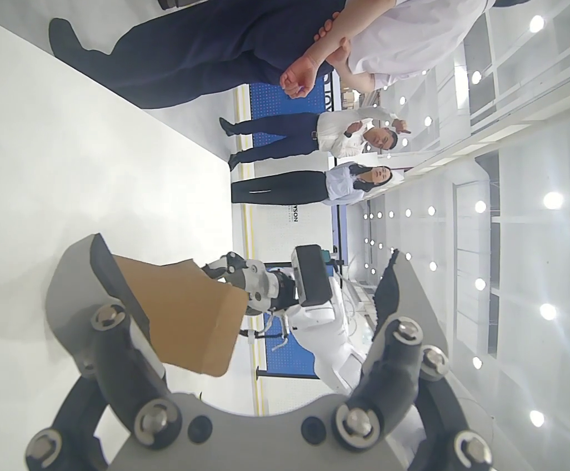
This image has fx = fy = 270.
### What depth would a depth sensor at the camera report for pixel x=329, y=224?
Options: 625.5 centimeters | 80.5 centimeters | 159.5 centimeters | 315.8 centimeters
315.8 centimeters

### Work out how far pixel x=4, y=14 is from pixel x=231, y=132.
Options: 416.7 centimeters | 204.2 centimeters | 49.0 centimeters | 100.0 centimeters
204.2 centimeters

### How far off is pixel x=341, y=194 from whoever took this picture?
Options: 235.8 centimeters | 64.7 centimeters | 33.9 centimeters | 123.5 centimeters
235.8 centimeters

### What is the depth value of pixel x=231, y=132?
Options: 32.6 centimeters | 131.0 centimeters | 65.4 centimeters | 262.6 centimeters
262.6 centimeters

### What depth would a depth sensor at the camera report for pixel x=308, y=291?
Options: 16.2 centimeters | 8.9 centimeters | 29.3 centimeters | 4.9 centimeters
29.3 centimeters

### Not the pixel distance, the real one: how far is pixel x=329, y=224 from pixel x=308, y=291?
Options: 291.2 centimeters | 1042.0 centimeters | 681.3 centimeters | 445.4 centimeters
291.2 centimeters

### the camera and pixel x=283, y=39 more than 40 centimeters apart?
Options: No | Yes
Yes

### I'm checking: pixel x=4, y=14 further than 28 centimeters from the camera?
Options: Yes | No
Yes

